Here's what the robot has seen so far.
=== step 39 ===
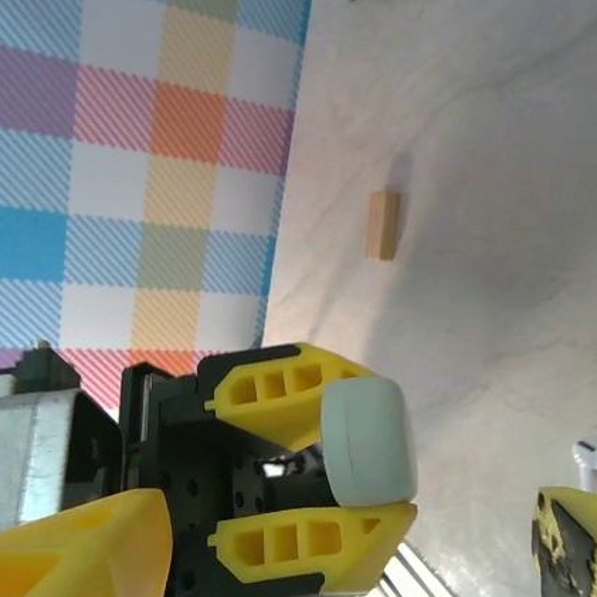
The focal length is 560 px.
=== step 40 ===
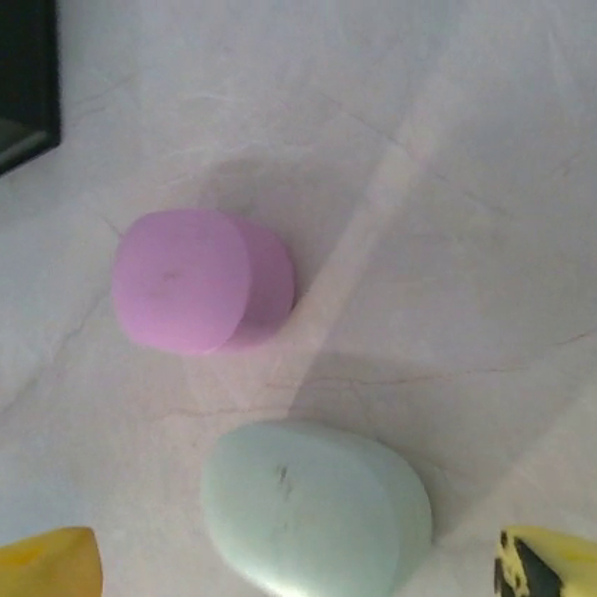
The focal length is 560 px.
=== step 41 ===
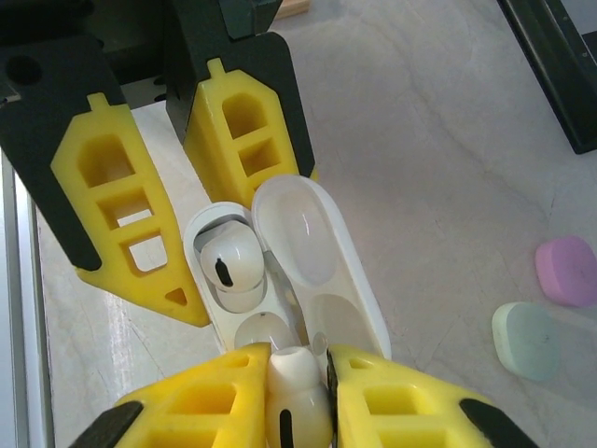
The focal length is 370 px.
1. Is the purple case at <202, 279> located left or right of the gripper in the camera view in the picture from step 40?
left
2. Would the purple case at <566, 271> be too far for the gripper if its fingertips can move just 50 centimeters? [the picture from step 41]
No
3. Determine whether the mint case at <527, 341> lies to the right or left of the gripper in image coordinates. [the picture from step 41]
right
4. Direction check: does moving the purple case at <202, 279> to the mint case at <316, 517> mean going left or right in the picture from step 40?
right
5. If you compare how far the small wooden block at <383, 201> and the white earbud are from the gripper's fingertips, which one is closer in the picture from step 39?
white earbud
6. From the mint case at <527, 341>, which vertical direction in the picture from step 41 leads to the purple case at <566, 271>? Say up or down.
up
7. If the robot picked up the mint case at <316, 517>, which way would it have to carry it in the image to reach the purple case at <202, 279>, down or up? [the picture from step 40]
up
